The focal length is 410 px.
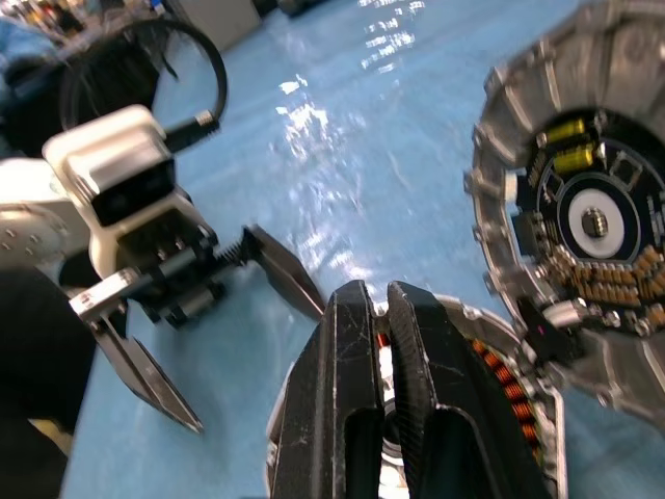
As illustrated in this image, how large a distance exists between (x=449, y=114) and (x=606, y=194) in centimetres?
22.1

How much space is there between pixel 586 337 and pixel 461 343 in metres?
0.054

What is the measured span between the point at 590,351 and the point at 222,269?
0.635 feet

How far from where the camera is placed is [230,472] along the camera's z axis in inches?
6.84

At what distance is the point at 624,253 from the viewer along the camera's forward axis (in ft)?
0.304

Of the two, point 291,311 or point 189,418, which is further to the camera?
point 291,311

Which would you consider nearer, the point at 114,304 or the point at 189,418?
the point at 189,418

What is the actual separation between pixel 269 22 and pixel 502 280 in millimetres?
737

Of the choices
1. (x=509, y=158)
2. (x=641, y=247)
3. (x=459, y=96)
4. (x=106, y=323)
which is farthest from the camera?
(x=459, y=96)

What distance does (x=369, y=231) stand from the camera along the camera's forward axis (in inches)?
9.70

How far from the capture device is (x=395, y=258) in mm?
223

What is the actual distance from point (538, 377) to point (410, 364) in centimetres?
7.4

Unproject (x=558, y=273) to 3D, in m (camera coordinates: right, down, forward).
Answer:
(0.064, 0.006, 0.113)

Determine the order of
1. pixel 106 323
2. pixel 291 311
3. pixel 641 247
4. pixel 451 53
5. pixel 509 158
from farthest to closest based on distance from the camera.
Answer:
pixel 451 53
pixel 291 311
pixel 106 323
pixel 509 158
pixel 641 247

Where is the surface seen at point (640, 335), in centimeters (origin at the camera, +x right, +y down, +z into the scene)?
(7.0, 1.9, 9.1)

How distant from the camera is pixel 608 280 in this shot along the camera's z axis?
98mm

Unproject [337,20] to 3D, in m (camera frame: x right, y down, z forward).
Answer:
(0.011, -0.327, 0.570)

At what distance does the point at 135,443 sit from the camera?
0.204 metres

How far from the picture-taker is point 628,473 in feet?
0.407

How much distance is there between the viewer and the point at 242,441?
0.182 m

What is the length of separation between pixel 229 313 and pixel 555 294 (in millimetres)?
178

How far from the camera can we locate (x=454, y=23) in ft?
1.338

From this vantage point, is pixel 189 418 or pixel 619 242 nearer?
pixel 619 242
